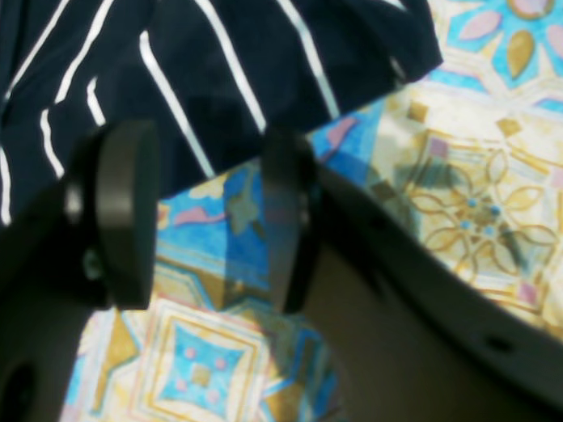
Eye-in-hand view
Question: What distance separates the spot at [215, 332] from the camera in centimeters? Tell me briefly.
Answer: I'd say 17.7 centimeters.

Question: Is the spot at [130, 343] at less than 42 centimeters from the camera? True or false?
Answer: true

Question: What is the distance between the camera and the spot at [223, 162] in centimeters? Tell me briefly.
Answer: Roughly 17.5 centimeters from the viewpoint.

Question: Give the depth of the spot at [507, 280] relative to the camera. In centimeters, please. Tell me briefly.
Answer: Around 18.7 centimeters.

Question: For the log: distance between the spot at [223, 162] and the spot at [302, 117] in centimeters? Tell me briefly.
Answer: approx 3.5 centimeters

